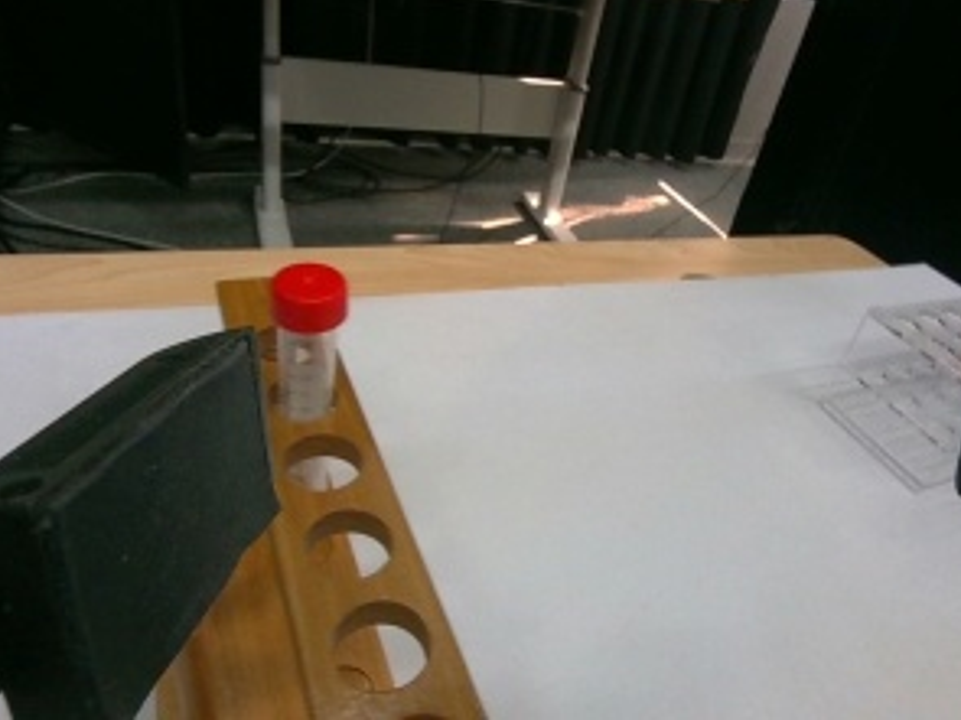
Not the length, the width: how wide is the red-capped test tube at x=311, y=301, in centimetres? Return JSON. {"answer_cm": 1.6}
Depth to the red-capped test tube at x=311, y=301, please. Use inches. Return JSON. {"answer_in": 7.5}
